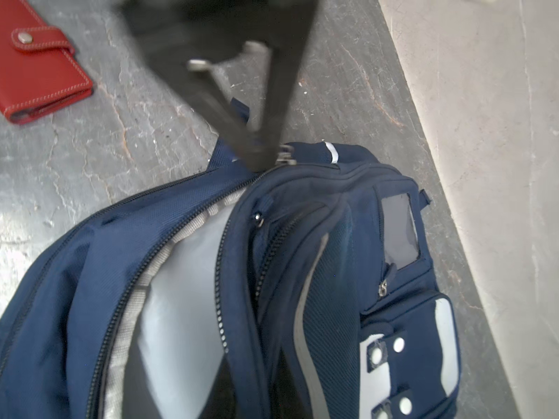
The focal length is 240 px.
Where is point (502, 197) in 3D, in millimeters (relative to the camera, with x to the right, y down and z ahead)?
(378, -20, 446)

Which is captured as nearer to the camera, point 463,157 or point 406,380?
point 406,380

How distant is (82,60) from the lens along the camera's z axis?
22.3 centimetres

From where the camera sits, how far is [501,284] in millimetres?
469

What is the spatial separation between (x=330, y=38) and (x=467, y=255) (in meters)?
0.457

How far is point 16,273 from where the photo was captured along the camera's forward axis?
16.9cm

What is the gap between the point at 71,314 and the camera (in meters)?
0.116

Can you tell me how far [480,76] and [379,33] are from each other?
193 mm

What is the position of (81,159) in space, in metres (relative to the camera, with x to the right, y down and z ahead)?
(-0.191, -0.045, 0.206)

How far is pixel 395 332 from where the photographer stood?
0.269m

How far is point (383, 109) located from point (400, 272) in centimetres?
29.0

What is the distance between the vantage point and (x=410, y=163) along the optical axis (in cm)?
45.3

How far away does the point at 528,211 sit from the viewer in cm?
42.5

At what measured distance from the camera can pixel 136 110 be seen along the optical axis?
240mm

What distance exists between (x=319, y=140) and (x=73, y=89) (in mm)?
298

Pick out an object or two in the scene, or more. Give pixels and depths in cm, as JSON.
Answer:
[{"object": "red wallet", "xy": [16, 58], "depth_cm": 18.6}]

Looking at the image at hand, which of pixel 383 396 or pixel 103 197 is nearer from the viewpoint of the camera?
pixel 103 197

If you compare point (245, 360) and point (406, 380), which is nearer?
point (245, 360)
